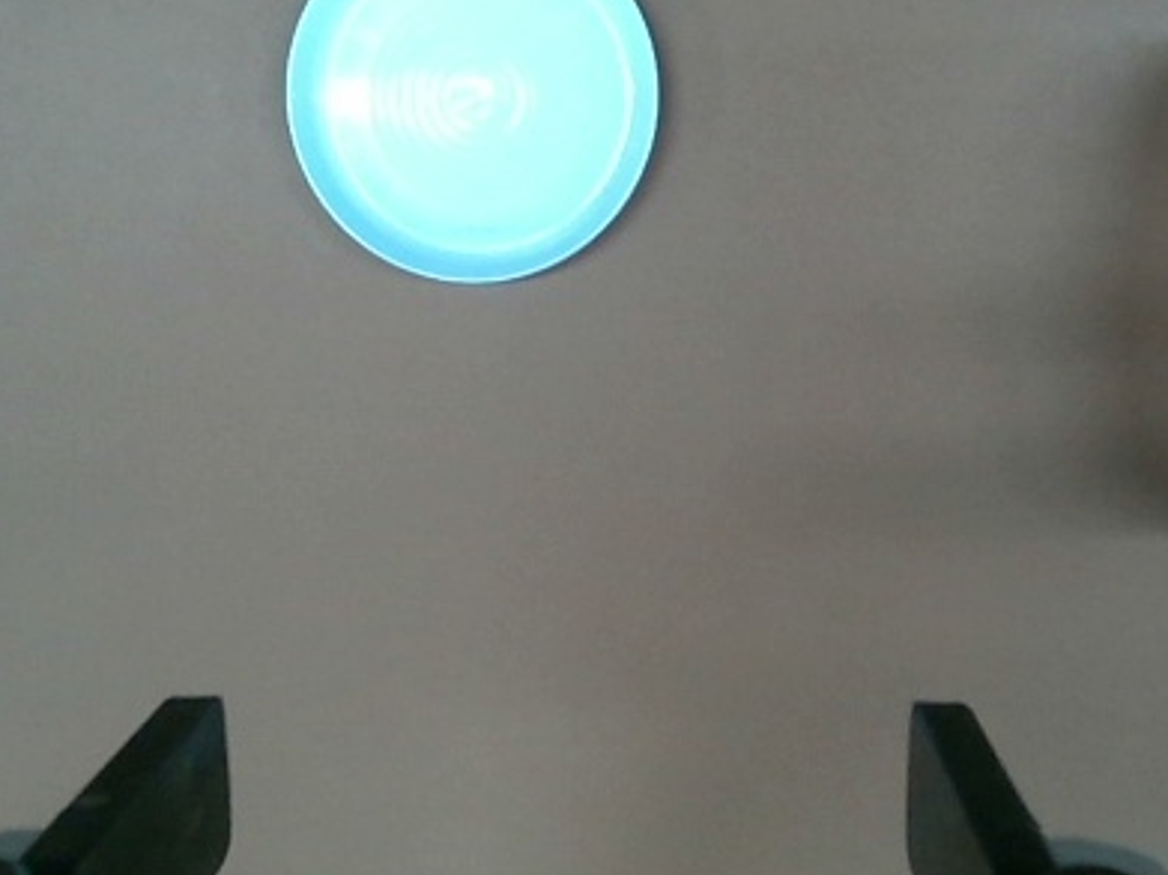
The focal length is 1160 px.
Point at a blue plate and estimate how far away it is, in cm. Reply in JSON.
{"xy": [473, 61], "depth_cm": 58.7}
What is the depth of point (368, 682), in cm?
63.1
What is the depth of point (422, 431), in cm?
61.4
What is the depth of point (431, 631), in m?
0.627
